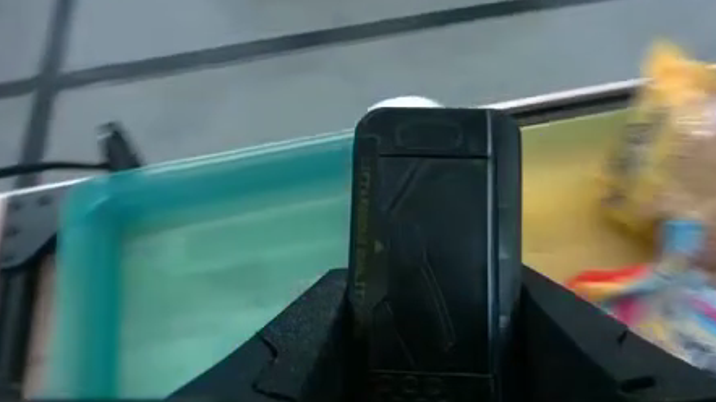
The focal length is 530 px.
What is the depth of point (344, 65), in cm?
164.4
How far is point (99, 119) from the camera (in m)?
1.544
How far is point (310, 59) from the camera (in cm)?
166.0
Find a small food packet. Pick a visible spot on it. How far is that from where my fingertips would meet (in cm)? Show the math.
Where the fingertips would meet: at (421, 287), depth ≈ 11.0 cm
Small food packet: at (434, 289), depth ≈ 8.7 cm
Ahead = object depth − fingertip depth = 8.7 − 11.0 = -2.3 cm
Right of the fingertips ≈ 0.0 cm
Down from the fingertips ≈ -0.4 cm
Total distance = √(ahead² + right² + down²) = √((-2.3)² + 0.0² + (-0.4)²) = 2.3 cm
